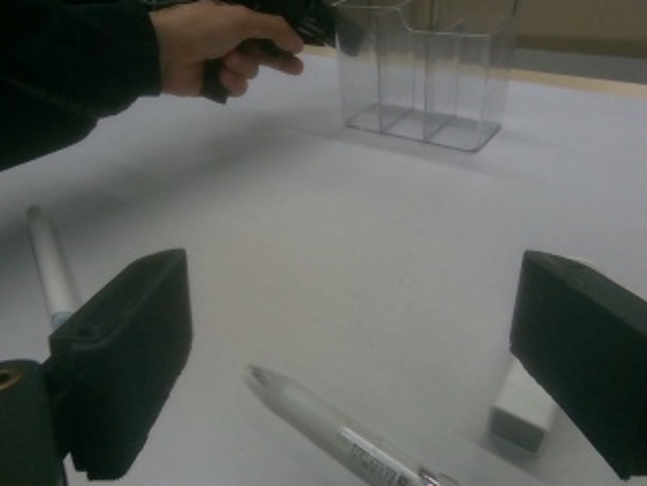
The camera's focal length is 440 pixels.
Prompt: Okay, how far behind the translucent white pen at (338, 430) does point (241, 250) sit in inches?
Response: 3.9

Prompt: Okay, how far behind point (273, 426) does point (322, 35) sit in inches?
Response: 7.2

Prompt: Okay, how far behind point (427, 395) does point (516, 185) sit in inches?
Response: 4.6

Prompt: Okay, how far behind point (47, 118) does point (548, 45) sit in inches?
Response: 49.4

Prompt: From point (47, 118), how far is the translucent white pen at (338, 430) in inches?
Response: 11.5

